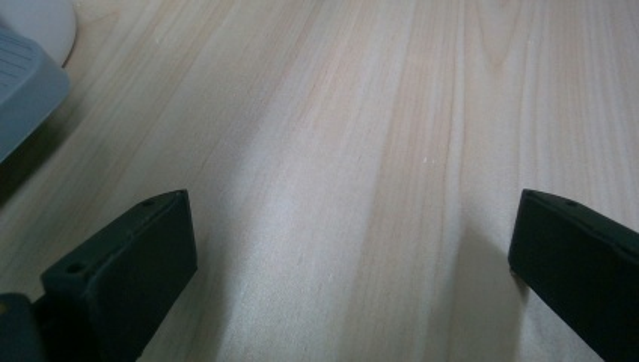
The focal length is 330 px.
**I'd like the distance from the camera to the point at [365, 287].**
9.3 centimetres

**What is the distance between the point at [112, 156] and the point at [110, 166], measured point to point?**
0.4 centimetres

**Which has the larger depth value, the point at [458, 278] or the point at [605, 67]?**
The point at [605, 67]

